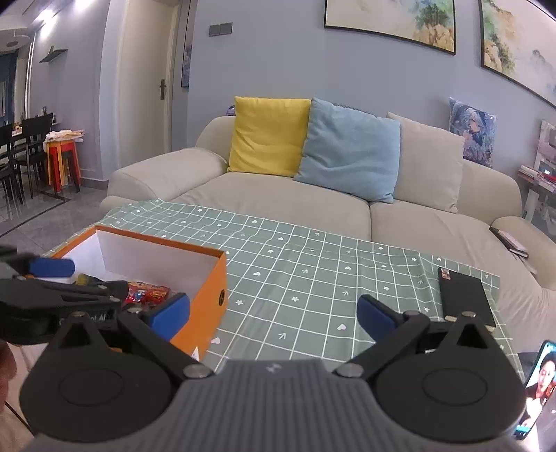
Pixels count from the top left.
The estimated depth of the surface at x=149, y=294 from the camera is 0.37 m.
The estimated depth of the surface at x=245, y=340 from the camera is 0.39 m.
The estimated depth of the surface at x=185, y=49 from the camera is 2.28 m.
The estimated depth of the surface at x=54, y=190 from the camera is 1.84 m.
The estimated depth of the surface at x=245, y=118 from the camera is 1.20 m.
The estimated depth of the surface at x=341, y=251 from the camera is 0.66 m.
